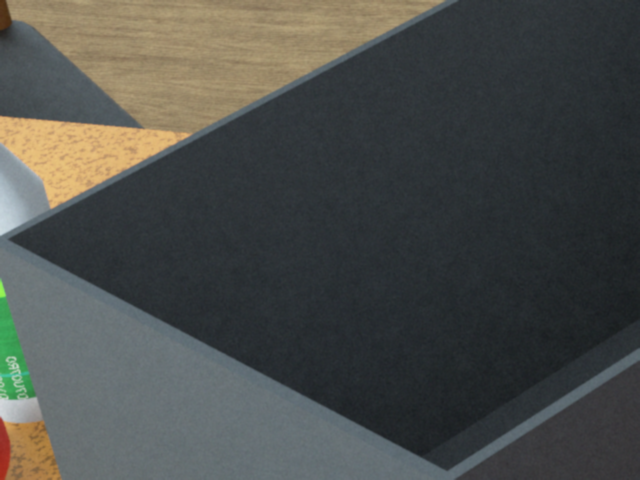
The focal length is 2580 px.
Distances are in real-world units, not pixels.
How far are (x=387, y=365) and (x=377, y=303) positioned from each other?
3.4 cm

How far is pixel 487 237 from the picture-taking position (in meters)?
1.26

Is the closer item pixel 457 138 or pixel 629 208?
pixel 457 138

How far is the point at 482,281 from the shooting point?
126.5 centimetres

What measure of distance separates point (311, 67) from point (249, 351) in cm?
246.0

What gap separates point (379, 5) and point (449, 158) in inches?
100.62

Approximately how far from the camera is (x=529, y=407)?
1291mm

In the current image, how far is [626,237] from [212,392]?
39.9cm

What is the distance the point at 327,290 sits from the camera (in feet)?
3.95

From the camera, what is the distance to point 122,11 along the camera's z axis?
3944mm

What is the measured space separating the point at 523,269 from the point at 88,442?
27.8cm

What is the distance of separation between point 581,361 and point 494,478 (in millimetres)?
448

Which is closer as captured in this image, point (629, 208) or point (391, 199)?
point (391, 199)

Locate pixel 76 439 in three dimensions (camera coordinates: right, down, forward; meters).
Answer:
(-0.105, 0.086, 1.110)

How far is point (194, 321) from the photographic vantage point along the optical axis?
1.16 metres

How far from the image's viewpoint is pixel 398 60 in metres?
1.19

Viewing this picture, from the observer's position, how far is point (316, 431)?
3.025 ft

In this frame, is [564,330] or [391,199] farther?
[564,330]

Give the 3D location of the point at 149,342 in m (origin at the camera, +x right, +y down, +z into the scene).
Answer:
(-0.066, 0.040, 1.003)

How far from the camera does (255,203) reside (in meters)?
1.16

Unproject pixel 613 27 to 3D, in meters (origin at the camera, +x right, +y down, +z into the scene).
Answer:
(0.145, -0.105, 1.272)
